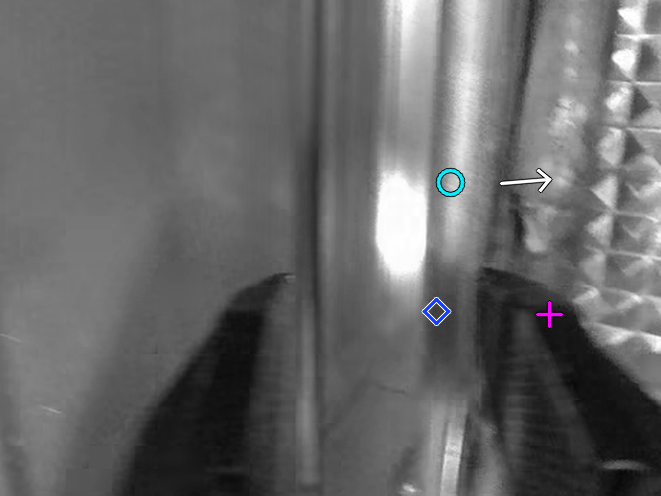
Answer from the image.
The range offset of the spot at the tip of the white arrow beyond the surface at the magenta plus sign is 2.3 centimeters.
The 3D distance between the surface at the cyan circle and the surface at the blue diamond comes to 2.2 centimeters.
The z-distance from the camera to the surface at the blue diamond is 9.6 centimeters.
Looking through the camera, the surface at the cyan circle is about 9.0 centimeters away.
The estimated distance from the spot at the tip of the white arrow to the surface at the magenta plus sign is 3.3 centimeters.
